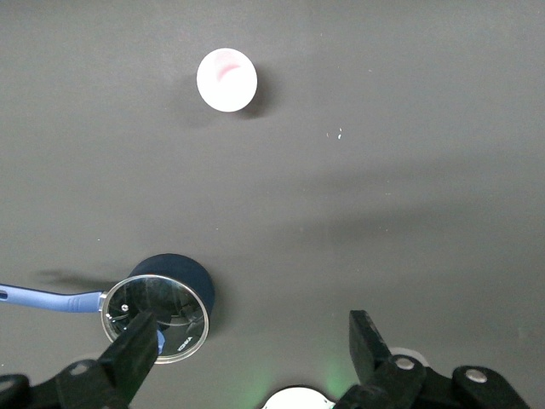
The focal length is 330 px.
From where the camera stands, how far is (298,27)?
46.9 centimetres

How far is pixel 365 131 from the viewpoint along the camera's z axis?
516 mm

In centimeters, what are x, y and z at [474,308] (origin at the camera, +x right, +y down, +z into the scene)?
(37.6, 18.8, 61.6)

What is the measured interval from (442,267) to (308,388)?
365mm

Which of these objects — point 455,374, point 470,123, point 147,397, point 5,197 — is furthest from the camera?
point 147,397

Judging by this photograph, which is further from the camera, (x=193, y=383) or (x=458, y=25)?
(x=193, y=383)

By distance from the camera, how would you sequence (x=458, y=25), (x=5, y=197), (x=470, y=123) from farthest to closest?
(x=5, y=197) → (x=470, y=123) → (x=458, y=25)

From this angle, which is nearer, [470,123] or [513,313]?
[470,123]

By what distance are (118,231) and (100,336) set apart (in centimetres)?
23.3

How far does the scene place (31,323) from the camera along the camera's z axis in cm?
63.2

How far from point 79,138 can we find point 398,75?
0.503 m

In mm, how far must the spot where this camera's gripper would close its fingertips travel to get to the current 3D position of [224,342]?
528

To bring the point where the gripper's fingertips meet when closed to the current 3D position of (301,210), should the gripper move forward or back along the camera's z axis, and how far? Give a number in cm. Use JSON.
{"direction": "forward", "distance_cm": 39.3}

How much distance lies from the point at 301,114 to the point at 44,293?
1.643ft

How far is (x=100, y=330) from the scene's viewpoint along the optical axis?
2.085 ft

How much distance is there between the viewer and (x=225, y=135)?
51.9 centimetres

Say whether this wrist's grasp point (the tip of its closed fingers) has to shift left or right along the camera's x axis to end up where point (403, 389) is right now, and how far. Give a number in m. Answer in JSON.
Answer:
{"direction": "right", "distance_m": 0.047}

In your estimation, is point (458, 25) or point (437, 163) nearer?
point (458, 25)

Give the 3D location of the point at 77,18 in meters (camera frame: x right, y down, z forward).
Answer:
(-0.281, -0.270, 0.466)

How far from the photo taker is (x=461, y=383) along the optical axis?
0.308 ft

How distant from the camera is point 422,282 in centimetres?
60.0

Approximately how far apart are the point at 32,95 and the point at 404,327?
2.454ft

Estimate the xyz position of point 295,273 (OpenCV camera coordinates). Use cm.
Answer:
(3.6, 11.8, 59.5)

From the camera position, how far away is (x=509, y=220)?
1.843ft

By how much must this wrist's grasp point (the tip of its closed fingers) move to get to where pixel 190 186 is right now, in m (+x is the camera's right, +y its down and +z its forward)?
(-0.129, -0.098, 0.380)

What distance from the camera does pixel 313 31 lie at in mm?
471

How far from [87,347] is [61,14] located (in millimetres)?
586
